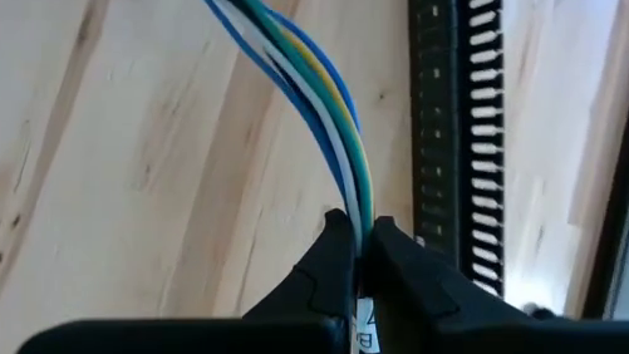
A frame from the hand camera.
| point (158, 65) vs point (399, 225) closest | Point (158, 65). |
| closer to camera (point (511, 309) vs point (266, 241)) | Point (511, 309). |
| dist point (511, 309) to point (255, 87) | 0.234 meters. |
| point (255, 87) z distance from camera | 0.270 meters. |
| farther item, point (147, 293) vs point (456, 224) | Point (456, 224). |
| est. distance point (456, 224) to point (147, 293) | 0.217 meters. |
